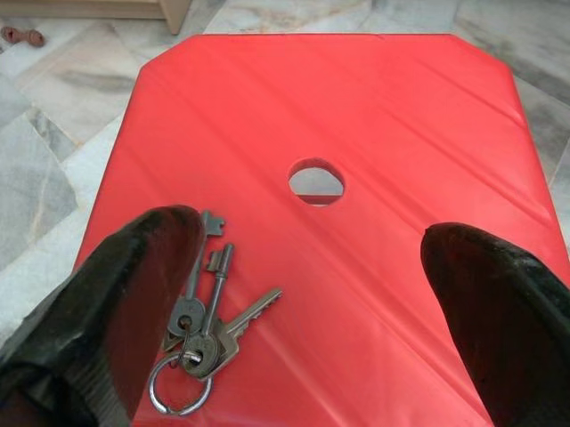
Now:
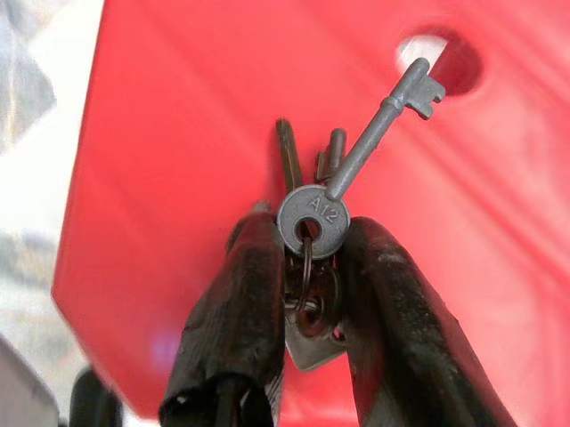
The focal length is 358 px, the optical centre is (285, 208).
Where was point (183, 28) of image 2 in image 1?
[165, 175]
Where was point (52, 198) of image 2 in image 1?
hidden
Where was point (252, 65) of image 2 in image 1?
[203, 195]
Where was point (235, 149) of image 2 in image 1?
hidden
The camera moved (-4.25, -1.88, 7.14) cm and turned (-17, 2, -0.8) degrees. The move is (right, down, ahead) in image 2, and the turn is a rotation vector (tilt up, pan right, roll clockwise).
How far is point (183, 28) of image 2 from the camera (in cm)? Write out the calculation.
Match in image 1: (165, 175)
Lens distortion: small
Corrected for the turn = (165, 175) rotated by (17, -2, 0.8) degrees = (142, 58)
Parallax in x = 142 - 183 = -41 px
Pixels from centre = 142 - 285 = -143 px
Depth = (focal length * move right - pixels from centre * move ahead) / parallax = (358 * (-4.25) - (-143) * 7.14) / (-41) = (-1521.5 - (-1021.02)) / (-41) = -500.48 / (-41) = 12.2 cm
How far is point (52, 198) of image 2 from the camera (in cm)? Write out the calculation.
Match in image 1: hidden, so can't triangulate
Estimated depth ≈ 55.5 cm
